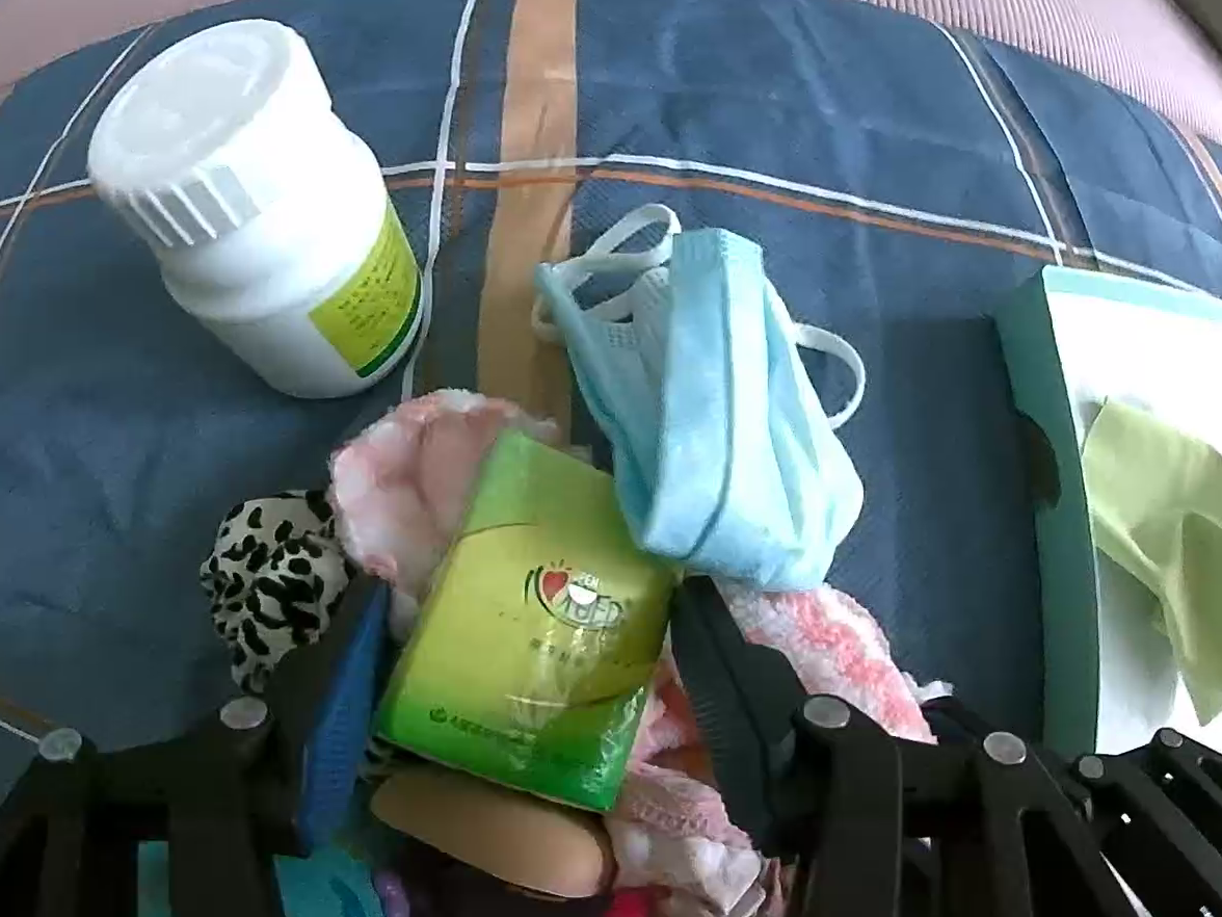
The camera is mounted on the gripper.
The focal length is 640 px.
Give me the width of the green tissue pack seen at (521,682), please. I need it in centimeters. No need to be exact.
4 centimeters

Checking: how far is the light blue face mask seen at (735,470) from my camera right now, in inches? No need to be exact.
4 inches

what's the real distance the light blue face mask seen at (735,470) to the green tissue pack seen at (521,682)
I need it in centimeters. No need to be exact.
5 centimeters

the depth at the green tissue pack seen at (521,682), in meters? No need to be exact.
0.10 meters

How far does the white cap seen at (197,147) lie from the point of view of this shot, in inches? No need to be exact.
4 inches

